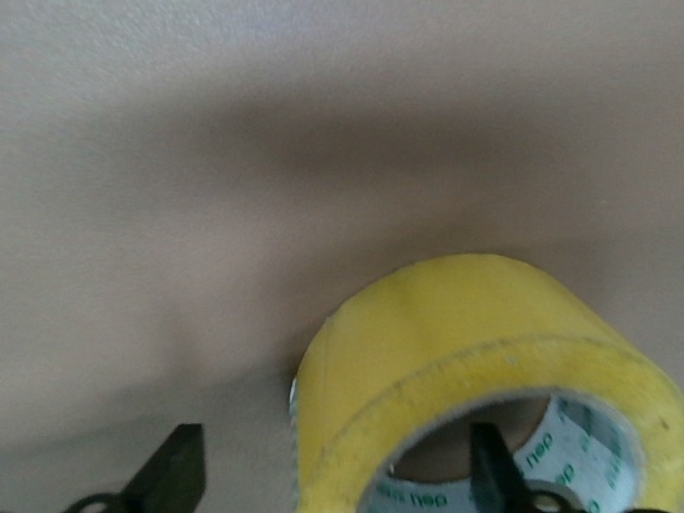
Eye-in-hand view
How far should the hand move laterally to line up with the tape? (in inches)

1.2 inches to the right

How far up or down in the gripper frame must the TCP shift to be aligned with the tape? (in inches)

1.8 inches up

